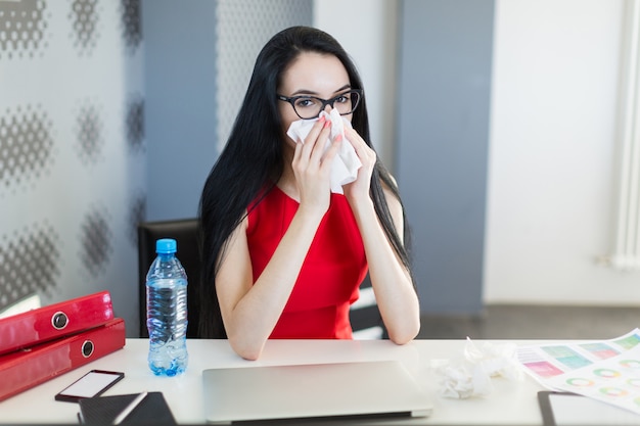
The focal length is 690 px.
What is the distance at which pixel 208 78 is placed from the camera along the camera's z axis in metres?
2.86

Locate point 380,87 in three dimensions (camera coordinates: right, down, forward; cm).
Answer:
(31, -65, 358)

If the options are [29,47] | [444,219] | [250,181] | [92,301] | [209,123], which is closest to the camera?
[92,301]

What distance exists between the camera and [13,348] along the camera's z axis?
1181 mm

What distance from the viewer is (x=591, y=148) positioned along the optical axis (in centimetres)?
362

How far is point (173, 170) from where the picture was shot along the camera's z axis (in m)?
2.90

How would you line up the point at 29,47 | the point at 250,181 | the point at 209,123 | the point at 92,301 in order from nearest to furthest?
the point at 92,301
the point at 250,181
the point at 29,47
the point at 209,123

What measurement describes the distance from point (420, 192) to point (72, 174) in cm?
176

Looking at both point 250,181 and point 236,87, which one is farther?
point 236,87

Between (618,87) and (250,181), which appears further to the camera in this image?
(618,87)

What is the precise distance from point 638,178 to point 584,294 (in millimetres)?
688

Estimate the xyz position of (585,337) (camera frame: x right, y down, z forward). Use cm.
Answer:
(125, 59, 326)

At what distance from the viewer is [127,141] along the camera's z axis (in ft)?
8.84

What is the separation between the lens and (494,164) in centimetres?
365

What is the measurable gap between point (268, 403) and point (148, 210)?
1.99 metres

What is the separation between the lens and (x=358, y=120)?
161cm

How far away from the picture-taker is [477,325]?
3.45 metres

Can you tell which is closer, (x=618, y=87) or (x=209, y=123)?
(x=209, y=123)

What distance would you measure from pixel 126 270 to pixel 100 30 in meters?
0.91

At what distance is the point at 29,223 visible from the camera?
2031 millimetres

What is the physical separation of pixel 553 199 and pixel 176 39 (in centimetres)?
211

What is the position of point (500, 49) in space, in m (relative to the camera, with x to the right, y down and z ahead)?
(0.93, -0.84, 3.56)

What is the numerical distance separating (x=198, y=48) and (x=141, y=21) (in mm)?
246
